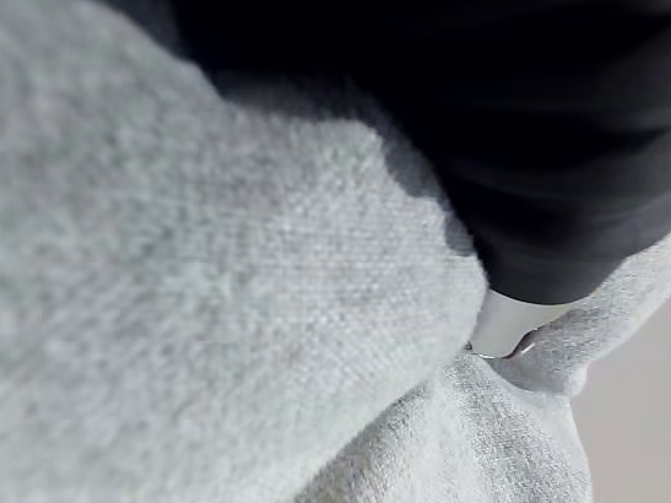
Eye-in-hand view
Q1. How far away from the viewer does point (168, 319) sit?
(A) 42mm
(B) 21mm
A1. A

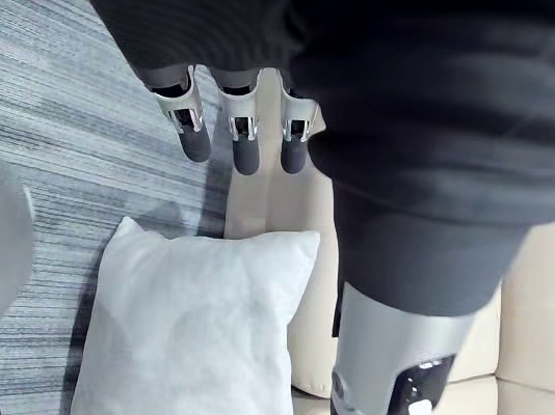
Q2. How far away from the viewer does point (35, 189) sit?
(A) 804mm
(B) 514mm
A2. B

